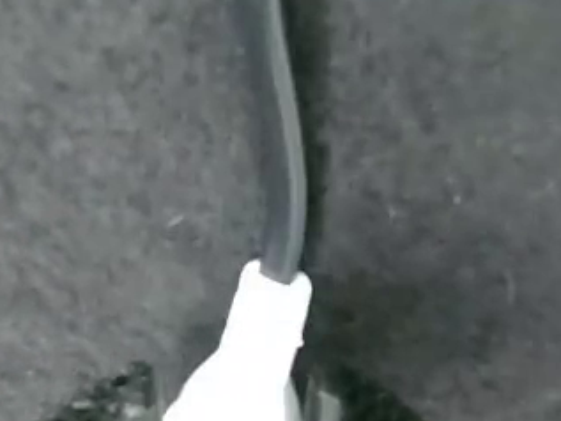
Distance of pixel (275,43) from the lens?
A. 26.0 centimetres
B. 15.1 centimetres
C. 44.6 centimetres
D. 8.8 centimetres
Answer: D. 8.8 centimetres
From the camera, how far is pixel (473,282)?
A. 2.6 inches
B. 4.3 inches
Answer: B. 4.3 inches
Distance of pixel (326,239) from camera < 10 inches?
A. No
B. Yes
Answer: B. Yes
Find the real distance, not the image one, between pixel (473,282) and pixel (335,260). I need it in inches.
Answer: 0.7 inches
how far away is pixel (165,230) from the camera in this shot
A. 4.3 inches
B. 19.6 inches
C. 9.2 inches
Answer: A. 4.3 inches
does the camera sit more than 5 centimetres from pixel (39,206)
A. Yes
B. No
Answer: A. Yes
